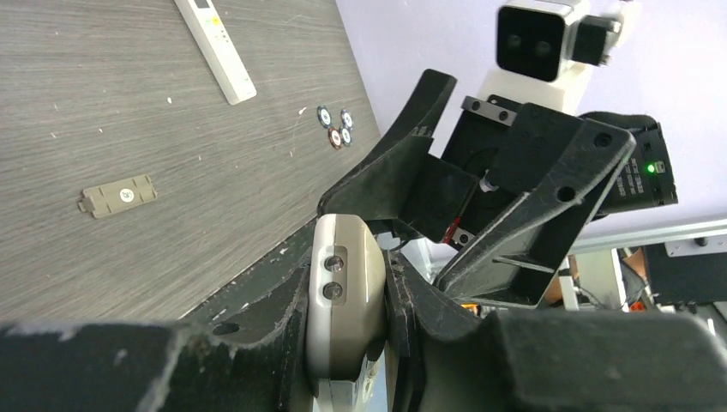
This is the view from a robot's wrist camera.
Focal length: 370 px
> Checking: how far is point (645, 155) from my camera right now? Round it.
The depth is 0.23 m.
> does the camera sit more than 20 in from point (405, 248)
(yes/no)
yes
